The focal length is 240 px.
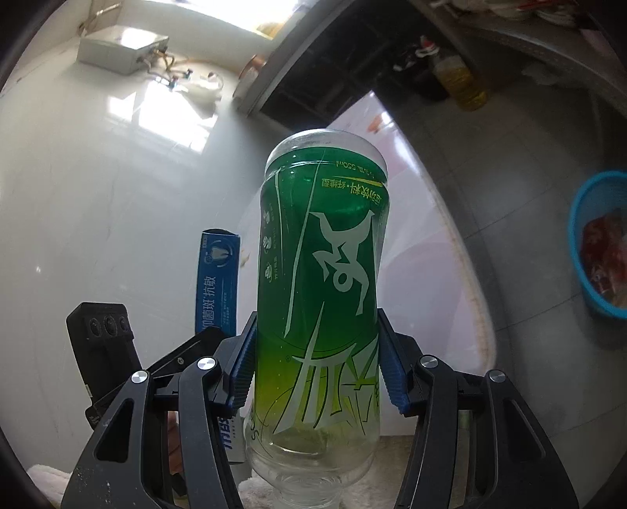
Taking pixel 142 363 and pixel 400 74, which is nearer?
pixel 142 363

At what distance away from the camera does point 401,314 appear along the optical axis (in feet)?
0.62

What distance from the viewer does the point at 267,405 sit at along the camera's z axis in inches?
3.41

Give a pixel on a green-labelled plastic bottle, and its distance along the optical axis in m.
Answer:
(321, 282), 0.092 m

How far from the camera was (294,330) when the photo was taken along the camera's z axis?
3.53 inches

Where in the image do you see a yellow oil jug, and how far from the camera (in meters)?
(463, 82), 0.623 meters

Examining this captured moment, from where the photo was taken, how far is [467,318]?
0.14m

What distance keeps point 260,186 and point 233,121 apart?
42.9 cm

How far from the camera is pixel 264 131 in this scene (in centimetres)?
113.5

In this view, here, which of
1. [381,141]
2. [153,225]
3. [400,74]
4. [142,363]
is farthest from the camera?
[400,74]

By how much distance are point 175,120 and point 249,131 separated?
0.39m

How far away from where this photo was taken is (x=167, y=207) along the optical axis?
0.66 meters

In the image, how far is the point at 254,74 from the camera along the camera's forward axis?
38.42 inches

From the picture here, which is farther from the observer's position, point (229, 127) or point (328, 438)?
point (229, 127)

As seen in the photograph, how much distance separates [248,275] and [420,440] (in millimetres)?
607

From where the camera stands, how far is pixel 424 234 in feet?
0.67

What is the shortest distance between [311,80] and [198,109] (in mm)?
737

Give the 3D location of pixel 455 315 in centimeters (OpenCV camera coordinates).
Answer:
(9.9, 4.3, 14.9)

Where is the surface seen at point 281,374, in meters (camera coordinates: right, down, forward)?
(-0.015, 0.047, 0.088)

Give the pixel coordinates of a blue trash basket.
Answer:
(600, 243)
